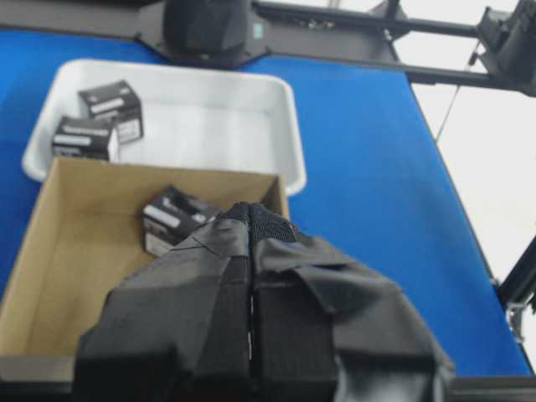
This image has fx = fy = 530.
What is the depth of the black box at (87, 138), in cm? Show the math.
Physical size ≈ 6.7 cm
Edge pixels: (53, 134), (117, 142)
Size in the image = √((117 - 53)² + (142 - 134)²) = 64 px
Distance = focal length · physical size / size in the image = 530 · 6.7 / 64 = 55.5 cm
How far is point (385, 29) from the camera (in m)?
0.966
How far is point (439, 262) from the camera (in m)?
0.574
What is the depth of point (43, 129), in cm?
58.0
